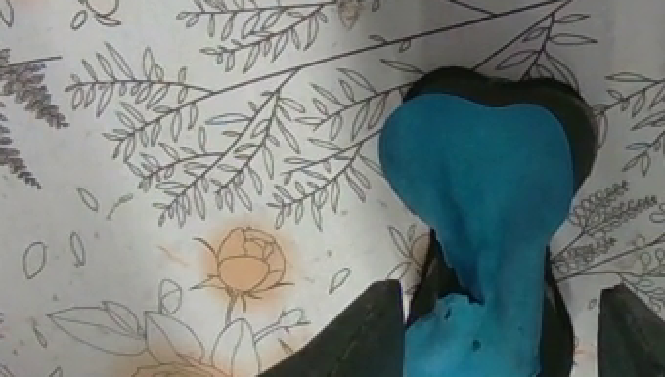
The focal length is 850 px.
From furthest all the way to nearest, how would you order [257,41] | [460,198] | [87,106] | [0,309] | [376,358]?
[0,309] → [87,106] → [257,41] → [460,198] → [376,358]

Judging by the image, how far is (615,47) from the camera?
0.501 feet

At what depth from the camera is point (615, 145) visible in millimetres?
161

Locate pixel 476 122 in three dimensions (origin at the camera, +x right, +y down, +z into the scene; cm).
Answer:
(2.5, -1.2, 14.7)

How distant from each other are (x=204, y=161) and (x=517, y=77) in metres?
0.072

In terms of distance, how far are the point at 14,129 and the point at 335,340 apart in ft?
0.401

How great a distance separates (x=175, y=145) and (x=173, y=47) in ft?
0.074

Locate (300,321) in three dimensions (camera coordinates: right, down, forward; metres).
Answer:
(-0.007, 0.032, 0.207)

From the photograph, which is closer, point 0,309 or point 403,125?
point 403,125

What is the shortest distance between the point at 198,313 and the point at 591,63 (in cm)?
11.4

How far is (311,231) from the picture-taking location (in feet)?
0.635

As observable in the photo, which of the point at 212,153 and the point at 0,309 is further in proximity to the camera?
the point at 0,309

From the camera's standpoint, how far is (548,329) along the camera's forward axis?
0.549 feet

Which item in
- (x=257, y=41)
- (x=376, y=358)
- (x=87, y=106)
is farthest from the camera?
(x=87, y=106)

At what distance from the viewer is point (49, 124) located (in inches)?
7.93

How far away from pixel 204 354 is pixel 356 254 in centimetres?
5.3

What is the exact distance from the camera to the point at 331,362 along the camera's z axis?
0.339 feet

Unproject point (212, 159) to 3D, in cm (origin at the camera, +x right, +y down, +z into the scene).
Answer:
(-2.5, -0.6, 19.3)

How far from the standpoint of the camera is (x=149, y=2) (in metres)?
0.180

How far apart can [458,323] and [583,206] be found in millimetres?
37

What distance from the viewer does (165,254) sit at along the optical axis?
209 millimetres

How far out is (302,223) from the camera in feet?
0.635

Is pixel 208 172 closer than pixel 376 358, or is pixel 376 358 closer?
pixel 376 358
